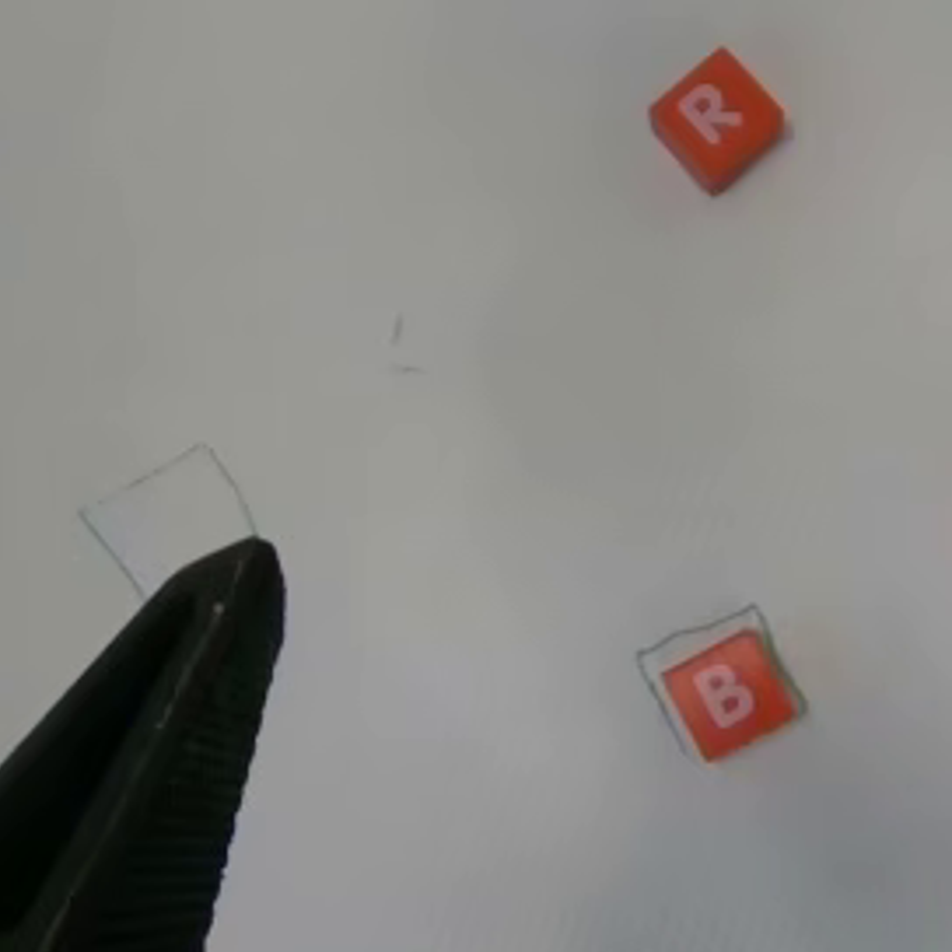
Question: 0.02 meters of clearance, enough for the block @ <719, 120>? Return a boolean.
Answer: false

